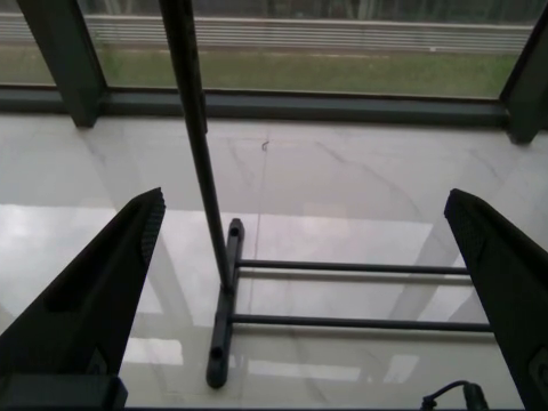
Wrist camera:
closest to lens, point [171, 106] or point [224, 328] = point [224, 328]
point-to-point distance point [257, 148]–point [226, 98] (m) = 0.250
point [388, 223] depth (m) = 1.026
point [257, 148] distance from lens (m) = 1.228
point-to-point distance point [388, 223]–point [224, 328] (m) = 0.533
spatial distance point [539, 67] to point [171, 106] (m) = 1.203
